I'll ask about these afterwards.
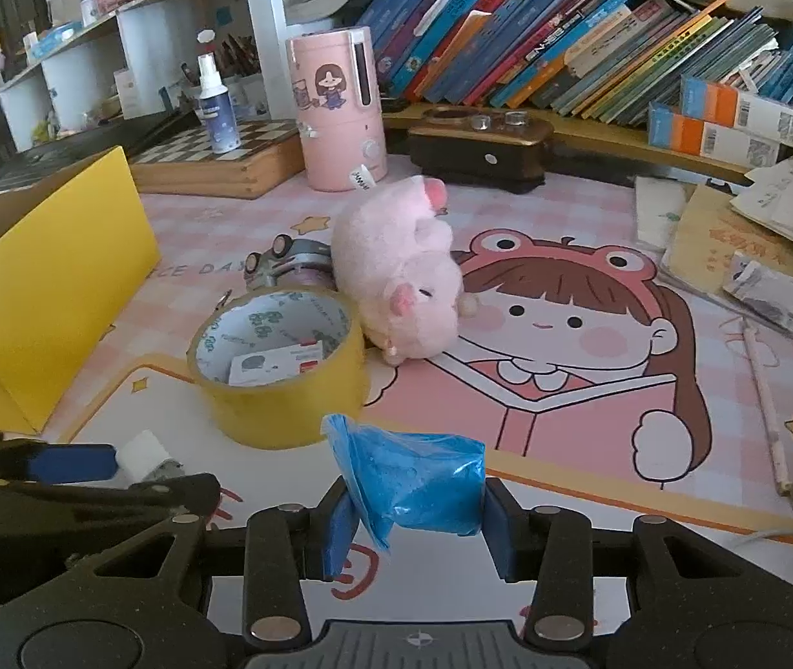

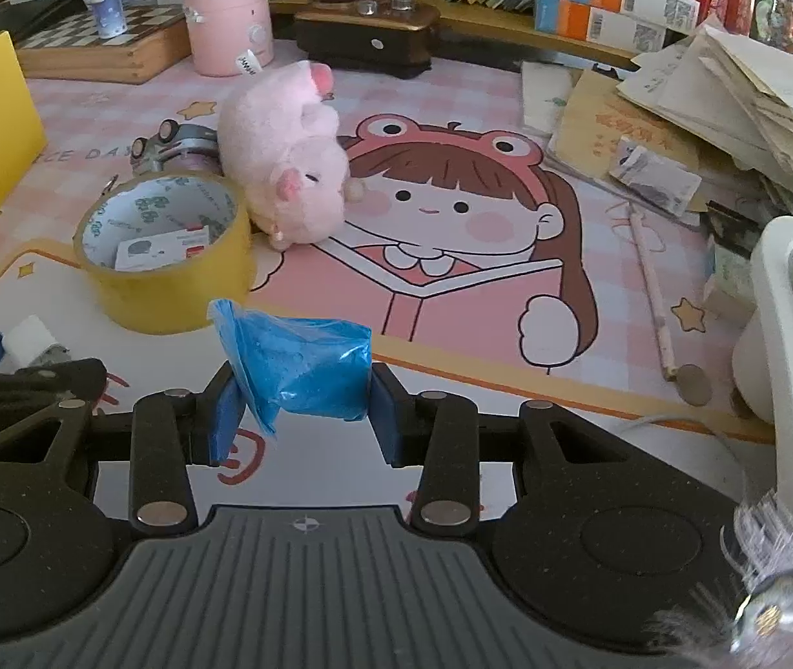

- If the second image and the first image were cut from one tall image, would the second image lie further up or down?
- Down.
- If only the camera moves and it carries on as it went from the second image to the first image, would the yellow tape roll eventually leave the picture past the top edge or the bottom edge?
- The bottom edge.
